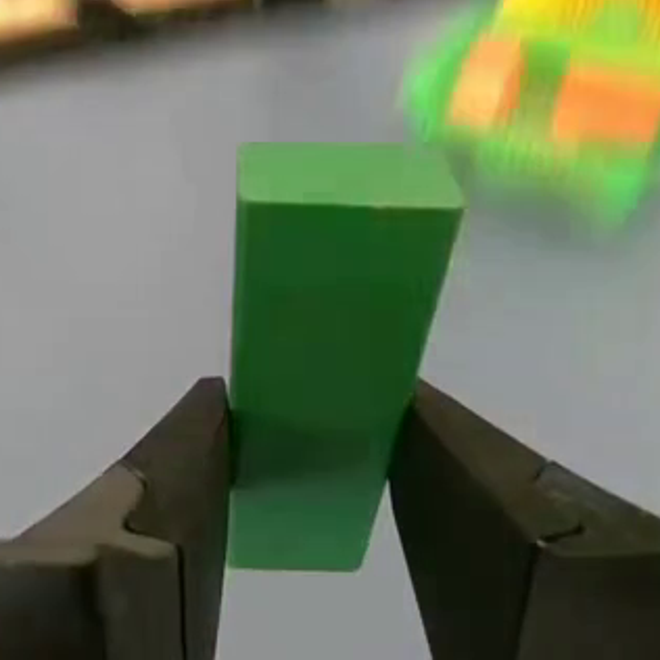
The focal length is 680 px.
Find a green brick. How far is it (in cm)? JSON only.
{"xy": [341, 305], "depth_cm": 8.0}
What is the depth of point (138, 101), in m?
0.51
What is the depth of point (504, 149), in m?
0.38
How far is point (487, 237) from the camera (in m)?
0.37
